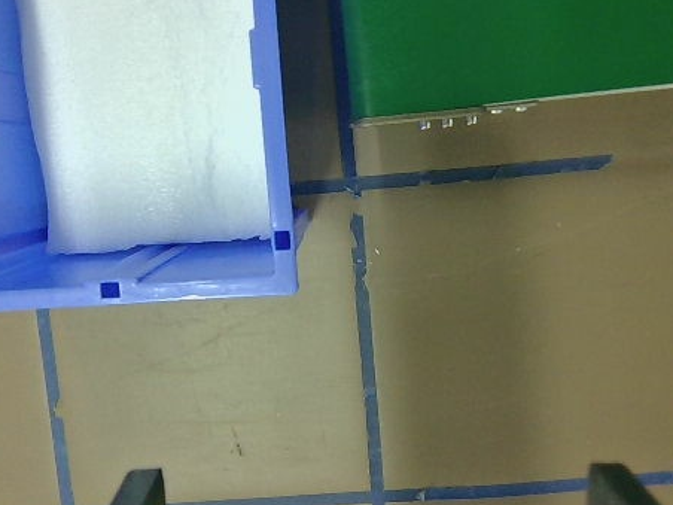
**Question:** distance camera the spot at (x=380, y=440)
In mm, please. Roughly is fine.
**Answer:** 526mm

**Question:** What's the camera's distance to the spot at (x=227, y=51), in mm? Roughly is fine.
**Answer:** 456mm

**Question:** For this image, determine the depth of the spot at (x=475, y=20). In mm, please. Roughly is fine.
**Answer:** 411mm

